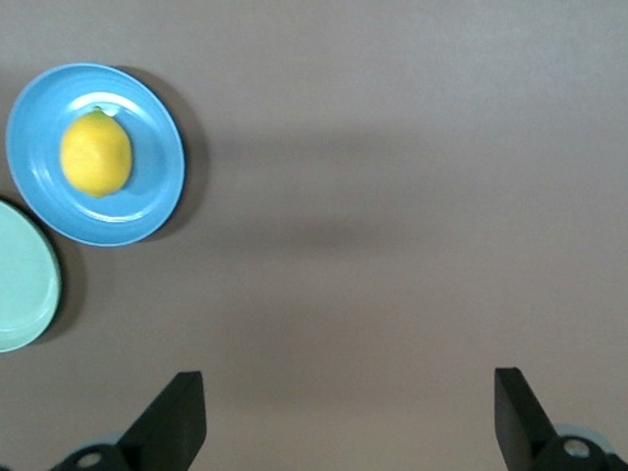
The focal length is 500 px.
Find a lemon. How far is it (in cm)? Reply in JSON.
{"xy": [95, 148], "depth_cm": 48.4}
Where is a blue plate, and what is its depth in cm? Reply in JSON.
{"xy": [69, 91], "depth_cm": 52.2}
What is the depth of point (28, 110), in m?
0.522
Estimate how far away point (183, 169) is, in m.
0.519
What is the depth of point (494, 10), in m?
0.480
